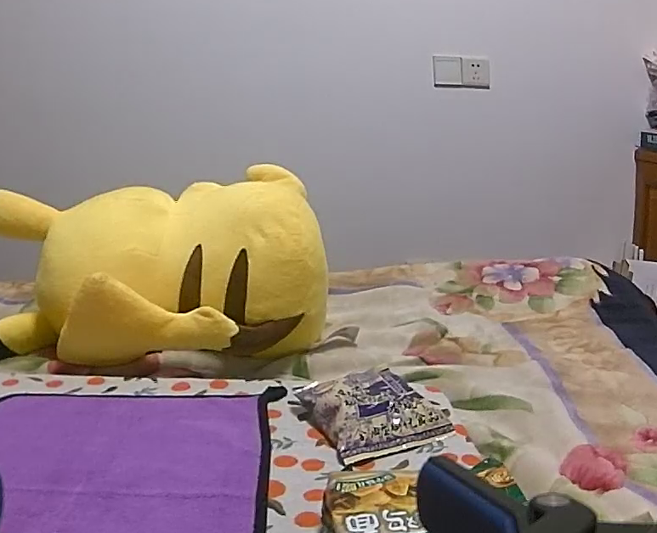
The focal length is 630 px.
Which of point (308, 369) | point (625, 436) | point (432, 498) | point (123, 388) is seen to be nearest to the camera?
point (432, 498)

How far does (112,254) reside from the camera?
74.7 cm

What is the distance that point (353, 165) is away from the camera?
1.844 metres

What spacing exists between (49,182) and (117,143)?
0.254m

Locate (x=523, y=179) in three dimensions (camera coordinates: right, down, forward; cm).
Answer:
(60.5, -27.0, 187.2)

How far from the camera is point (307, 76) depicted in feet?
5.841

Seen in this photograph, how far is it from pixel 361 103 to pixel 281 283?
1.168 metres

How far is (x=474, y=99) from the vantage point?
1.815 m

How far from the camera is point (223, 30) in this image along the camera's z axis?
173.9 cm

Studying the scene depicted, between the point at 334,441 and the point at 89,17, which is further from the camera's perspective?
the point at 89,17

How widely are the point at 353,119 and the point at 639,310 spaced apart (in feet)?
3.523

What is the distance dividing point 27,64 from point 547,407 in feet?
5.733

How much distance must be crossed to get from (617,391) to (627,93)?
1.459m

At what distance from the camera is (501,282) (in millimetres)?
1088

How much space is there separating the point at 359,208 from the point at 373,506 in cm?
151.9

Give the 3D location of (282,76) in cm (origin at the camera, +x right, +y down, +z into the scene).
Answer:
(-12.0, -55.3, 177.8)

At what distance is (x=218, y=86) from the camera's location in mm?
1773

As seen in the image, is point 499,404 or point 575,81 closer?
point 499,404

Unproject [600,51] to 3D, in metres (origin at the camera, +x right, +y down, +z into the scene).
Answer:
(0.885, -0.682, 1.792)

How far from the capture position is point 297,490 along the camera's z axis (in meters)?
0.480

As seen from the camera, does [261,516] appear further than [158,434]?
No

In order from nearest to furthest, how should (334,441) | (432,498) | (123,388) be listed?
(432,498) → (334,441) → (123,388)

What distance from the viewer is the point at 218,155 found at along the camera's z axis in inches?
71.47
